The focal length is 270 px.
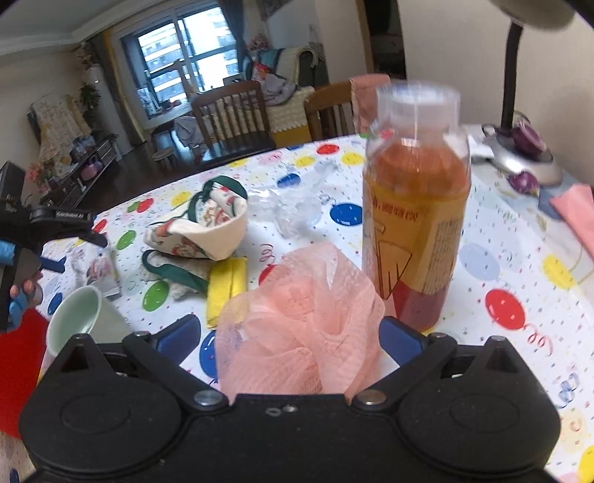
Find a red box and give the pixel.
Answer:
(19, 364)

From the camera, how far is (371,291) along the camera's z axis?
0.472 feet

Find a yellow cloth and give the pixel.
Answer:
(227,290)

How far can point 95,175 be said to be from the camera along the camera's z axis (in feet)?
9.623

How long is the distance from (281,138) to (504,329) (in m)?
1.774

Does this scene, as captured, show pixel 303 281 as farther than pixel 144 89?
No

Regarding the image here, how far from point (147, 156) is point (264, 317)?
4005 mm

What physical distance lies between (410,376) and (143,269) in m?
0.364

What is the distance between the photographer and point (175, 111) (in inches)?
118.43

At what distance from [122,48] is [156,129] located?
2.488 meters

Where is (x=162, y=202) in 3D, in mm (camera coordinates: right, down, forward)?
(-240, -96, 475)

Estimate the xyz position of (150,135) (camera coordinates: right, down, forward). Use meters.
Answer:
(-1.617, -1.367, 2.696)

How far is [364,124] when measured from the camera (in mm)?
885

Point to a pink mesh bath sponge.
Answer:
(304, 323)

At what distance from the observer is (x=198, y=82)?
403.3cm

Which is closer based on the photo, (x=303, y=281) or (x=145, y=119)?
(x=303, y=281)

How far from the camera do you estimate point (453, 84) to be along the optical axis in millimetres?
618

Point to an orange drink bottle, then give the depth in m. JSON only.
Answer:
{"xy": [416, 223], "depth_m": 0.128}

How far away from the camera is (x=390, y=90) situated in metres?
0.111

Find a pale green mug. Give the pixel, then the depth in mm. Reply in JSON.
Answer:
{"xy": [82, 316], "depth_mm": 236}

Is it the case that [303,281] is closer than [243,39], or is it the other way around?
[303,281]

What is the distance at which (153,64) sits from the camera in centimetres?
353.0
